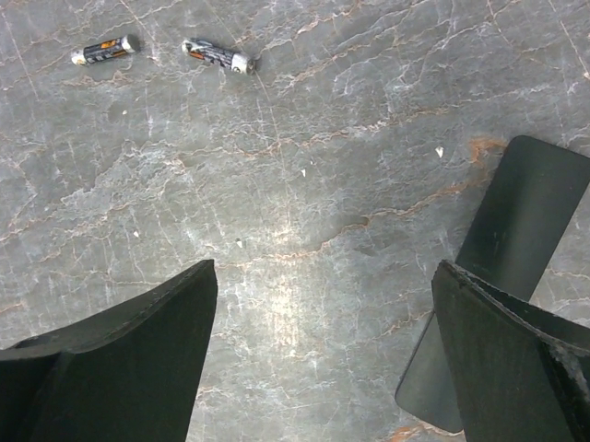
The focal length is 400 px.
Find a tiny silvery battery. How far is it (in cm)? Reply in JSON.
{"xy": [120, 46], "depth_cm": 23.2}
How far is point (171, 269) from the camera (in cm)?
24.8
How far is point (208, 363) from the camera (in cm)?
24.9
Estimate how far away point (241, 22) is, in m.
0.219
